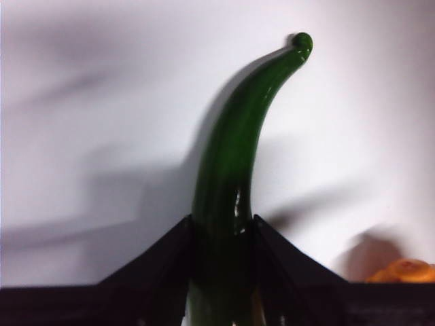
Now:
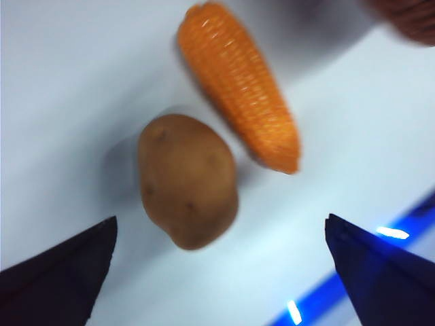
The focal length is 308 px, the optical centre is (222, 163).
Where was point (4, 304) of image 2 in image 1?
on the gripper
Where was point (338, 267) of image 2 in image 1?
on the gripper
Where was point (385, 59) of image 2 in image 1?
out of view
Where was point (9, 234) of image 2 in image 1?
out of view
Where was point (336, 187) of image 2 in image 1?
out of view
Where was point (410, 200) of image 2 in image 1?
out of view
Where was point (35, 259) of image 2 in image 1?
on the gripper
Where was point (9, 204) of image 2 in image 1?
out of view
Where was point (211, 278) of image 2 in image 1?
out of view
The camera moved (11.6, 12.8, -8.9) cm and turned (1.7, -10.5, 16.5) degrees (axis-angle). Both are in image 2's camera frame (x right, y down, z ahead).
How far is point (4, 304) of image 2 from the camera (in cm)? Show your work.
In image 1: it moves with the camera, so can't triangulate
Depth: about 5.5 cm
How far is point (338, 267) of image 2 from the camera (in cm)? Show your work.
In image 1: it moves with the camera, so can't triangulate
Depth: about 9.6 cm
